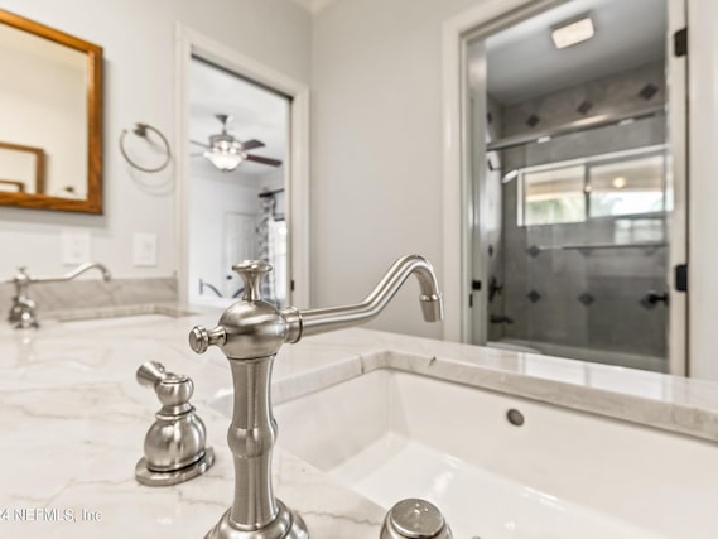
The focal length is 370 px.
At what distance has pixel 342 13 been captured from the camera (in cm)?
173

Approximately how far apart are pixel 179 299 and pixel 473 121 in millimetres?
1307

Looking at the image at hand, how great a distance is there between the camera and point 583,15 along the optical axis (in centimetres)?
185

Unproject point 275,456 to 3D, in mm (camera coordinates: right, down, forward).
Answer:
(-78, 177, 354)

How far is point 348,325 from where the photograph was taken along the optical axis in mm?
294

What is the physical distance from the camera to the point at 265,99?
2.72 m

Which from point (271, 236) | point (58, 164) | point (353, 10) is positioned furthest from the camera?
point (271, 236)

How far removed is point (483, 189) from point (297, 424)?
3.90ft

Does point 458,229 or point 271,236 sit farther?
point 271,236

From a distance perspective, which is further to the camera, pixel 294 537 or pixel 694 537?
pixel 694 537

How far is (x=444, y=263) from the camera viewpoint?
1.34m

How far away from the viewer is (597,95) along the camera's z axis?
2.53 meters

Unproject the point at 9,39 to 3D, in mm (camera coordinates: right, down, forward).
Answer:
(-1036, -681, 1128)

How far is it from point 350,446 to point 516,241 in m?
2.62

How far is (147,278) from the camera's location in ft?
4.47

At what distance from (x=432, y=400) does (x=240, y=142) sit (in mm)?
3620

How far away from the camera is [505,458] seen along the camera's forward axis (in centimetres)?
59

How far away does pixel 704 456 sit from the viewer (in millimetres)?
439

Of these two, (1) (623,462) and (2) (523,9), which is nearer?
(1) (623,462)

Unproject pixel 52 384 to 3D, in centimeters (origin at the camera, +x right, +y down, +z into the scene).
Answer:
(-45, 17, 55)

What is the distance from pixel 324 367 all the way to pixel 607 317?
260cm

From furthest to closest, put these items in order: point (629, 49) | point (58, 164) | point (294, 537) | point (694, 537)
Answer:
point (629, 49), point (58, 164), point (694, 537), point (294, 537)

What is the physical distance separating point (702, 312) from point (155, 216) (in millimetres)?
1677
